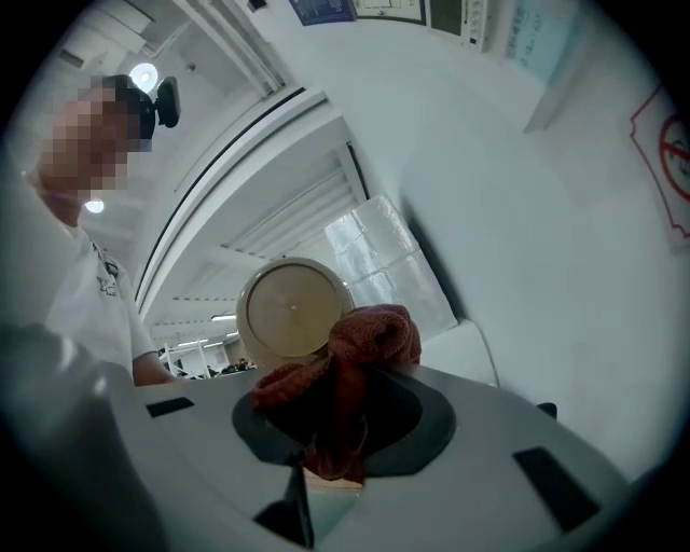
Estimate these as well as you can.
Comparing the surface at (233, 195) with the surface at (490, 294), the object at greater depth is the surface at (233, 195).
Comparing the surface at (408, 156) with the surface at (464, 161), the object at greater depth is the surface at (408, 156).
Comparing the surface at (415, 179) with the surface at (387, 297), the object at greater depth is the surface at (387, 297).
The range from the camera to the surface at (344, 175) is 1699 millimeters.
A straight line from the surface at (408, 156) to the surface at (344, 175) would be 1455 millimeters long.
